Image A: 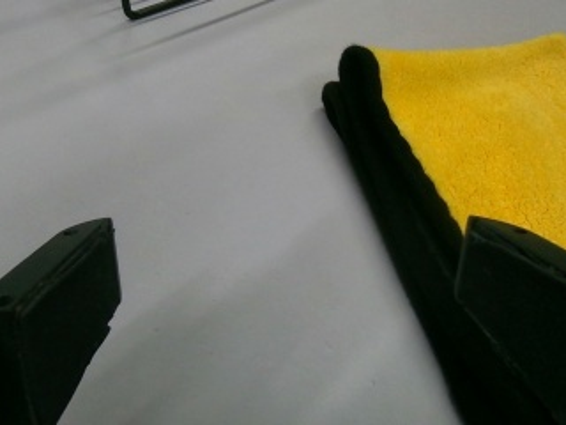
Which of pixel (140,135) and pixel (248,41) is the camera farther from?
pixel (248,41)
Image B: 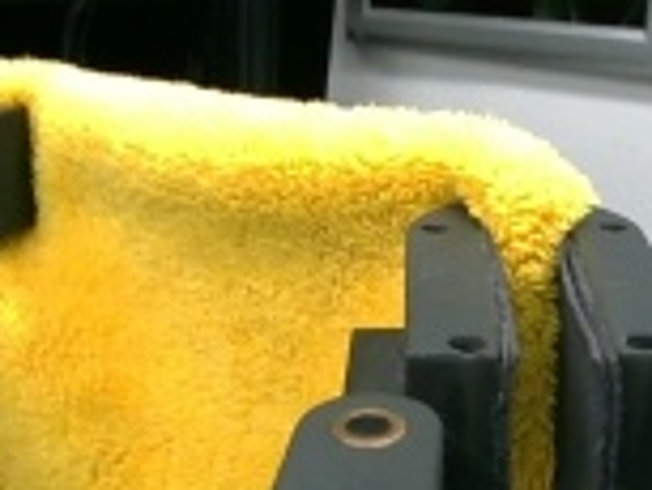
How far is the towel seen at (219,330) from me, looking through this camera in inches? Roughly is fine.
7
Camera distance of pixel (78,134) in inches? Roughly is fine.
7
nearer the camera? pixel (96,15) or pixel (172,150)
pixel (172,150)
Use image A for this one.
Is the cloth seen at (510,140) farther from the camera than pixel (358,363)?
Yes.
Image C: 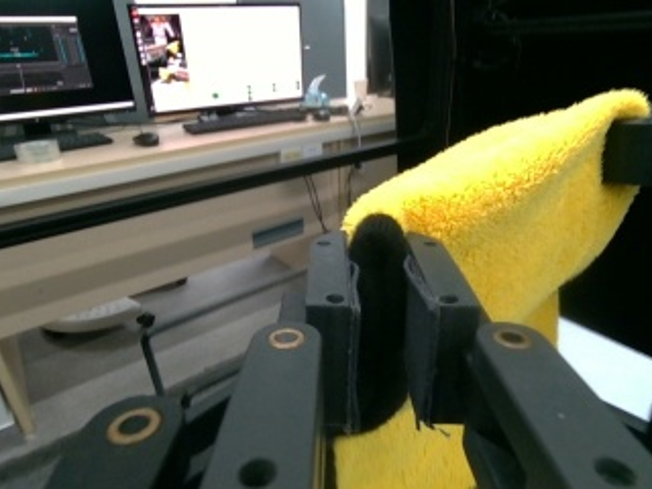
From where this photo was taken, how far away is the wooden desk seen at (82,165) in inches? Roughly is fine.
46
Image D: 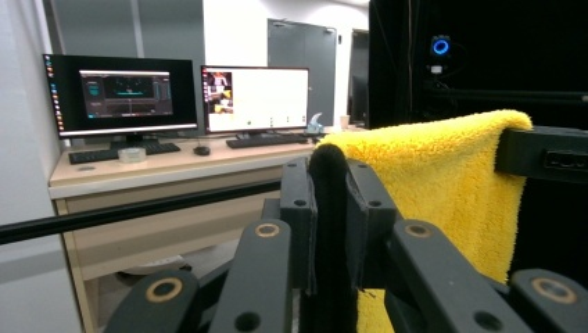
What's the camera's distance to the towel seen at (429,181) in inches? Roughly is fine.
6
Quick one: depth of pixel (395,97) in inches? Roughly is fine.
54
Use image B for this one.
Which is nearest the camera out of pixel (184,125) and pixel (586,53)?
pixel (184,125)
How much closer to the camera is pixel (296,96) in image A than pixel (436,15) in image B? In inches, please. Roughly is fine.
51
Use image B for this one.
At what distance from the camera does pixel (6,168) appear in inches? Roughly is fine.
7
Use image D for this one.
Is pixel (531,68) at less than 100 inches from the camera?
Yes.
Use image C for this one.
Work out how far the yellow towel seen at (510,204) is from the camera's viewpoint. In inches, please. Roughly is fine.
5
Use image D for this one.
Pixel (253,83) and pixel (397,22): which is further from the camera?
pixel (253,83)
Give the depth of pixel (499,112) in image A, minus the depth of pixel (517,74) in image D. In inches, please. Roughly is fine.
-35
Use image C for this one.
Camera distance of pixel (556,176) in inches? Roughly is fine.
6
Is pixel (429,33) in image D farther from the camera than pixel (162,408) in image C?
Yes.
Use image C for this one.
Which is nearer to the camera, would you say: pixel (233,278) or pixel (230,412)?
pixel (230,412)
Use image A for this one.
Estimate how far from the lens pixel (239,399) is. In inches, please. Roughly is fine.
5
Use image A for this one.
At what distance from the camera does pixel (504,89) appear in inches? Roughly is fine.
8
